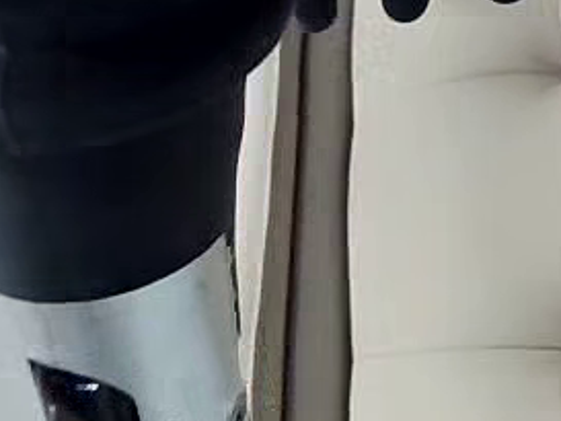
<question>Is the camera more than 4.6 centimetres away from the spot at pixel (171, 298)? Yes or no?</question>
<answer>Yes</answer>
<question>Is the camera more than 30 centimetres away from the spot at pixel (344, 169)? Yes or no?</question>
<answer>Yes</answer>
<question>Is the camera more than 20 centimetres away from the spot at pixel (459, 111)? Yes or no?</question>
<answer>Yes</answer>
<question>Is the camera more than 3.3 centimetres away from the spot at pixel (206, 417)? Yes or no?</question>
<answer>Yes</answer>
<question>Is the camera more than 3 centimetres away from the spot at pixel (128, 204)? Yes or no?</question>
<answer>Yes</answer>
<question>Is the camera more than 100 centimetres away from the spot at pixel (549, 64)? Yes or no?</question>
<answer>No</answer>
